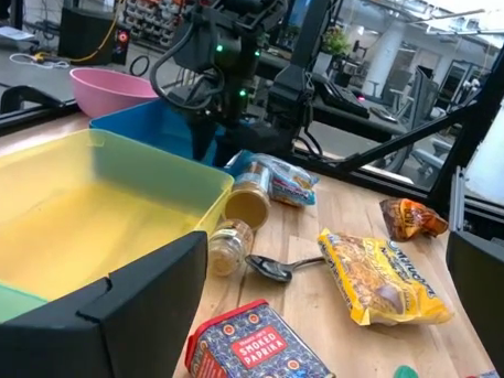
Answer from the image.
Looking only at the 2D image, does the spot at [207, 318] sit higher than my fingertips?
no
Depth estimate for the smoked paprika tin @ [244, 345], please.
about 0.239 m
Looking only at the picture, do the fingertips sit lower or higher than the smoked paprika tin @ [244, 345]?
higher
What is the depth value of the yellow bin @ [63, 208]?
about 0.375 m
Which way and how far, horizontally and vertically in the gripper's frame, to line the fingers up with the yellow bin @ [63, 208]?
0.259 m to the left, then 0.098 m down
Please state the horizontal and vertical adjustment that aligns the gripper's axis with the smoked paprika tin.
0.046 m to the left, then 0.129 m down
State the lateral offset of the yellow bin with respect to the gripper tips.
0.259 m to the left
